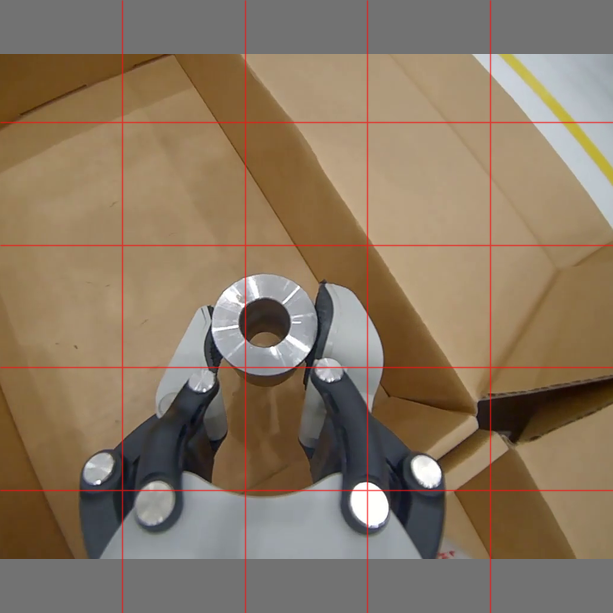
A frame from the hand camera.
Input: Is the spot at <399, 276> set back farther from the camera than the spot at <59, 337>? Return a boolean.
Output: false
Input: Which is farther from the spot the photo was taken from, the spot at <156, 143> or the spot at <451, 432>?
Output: the spot at <156, 143>
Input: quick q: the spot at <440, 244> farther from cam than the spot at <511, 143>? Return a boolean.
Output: false
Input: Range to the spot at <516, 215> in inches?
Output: 9.9in
